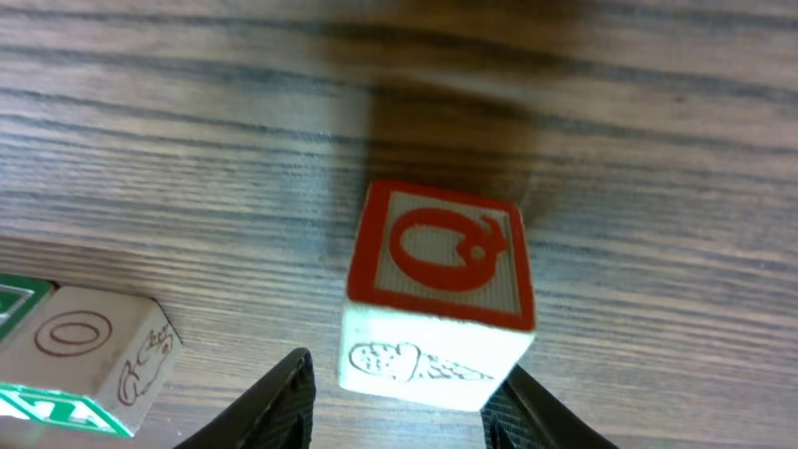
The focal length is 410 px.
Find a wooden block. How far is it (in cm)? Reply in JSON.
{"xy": [439, 324], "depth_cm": 6.2}
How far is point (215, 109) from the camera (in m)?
0.073
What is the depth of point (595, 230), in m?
0.082
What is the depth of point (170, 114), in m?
0.074
